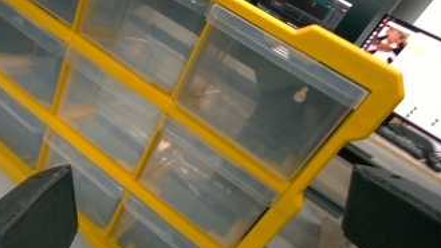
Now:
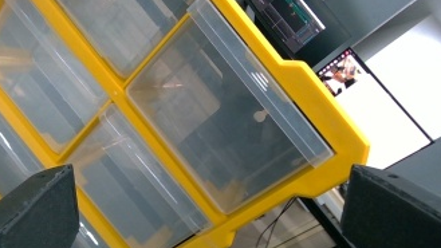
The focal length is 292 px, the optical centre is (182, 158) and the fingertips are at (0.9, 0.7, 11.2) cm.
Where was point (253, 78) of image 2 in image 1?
[274, 52]
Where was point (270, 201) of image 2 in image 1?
[325, 154]
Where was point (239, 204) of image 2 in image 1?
[298, 167]
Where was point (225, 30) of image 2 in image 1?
[241, 23]
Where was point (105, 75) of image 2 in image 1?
[155, 95]
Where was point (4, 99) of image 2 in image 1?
[84, 142]
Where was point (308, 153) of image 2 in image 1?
[345, 98]
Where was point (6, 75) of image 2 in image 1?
[80, 124]
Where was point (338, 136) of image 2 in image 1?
[367, 75]
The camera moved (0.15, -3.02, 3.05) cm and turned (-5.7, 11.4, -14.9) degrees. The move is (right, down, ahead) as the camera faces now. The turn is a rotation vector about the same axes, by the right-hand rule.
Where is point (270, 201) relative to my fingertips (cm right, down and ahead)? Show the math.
In image 1: (325, 154)
Lens distortion: small
Corrected for the turn = (325, 154) rotated by (5.7, -11.4, 14.9) degrees = (259, 154)
Disparity in y = 154 - 201 = -47 px
Pixels from centre = 154 - 158 = -4 px
Depth = (focal length * move down - pixels from centre * move ahead) / disparity = (292 * (-3.02) - (-4) * 3.05) / (-47) = (-881.84 - (-12.2)) / (-47) = -869.64 / (-47) = 18.5 cm
Right of the camera = (x - centre x) * depth / focal length = (270 - 182) * 18.5 / 292 = 5.6 cm
Down from the camera = (y - centre y) * depth / focal length = (201 - 158) * 18.5 / 292 = 2.7 cm
From the fingertips = (right, down, depth) - fingertips = (5.6, 2.7, 18.5) - (0.9, 0.7, 11.2) = (4.7, 2.0, 7.3) cm
Between the fingers? no
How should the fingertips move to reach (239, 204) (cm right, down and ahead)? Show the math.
In image 1: (298, 167)
Lens distortion: small
Corrected for the turn = (298, 167) rotated by (5.7, -11.4, 14.9) degrees = (233, 159)
Disparity in y = 159 - 204 = -45 px
Pixels from centre = 159 - 158 = 1 px
Depth = (focal length * move down - pixels from centre * move ahead) / disparity = (292 * (-3.02) - 1 * 3.05) / (-45) = (-881.84 - 3.05) / (-45) = -884.89 / (-45) = 19.7 cm
Right of the camera = (x - centre x) * depth / focal length = (239 - 182) * 19.7 / 292 = 3.8 cm
Down from the camera = (y - centre y) * depth / focal length = (204 - 158) * 19.7 / 292 = 3.1 cm
From the fingertips = (right, down, depth) - fingertips = (3.8, 3.1, 19.7) - (0.9, 0.7, 11.2) = (2.9, 2.4, 8.5) cm
Between the fingers? no
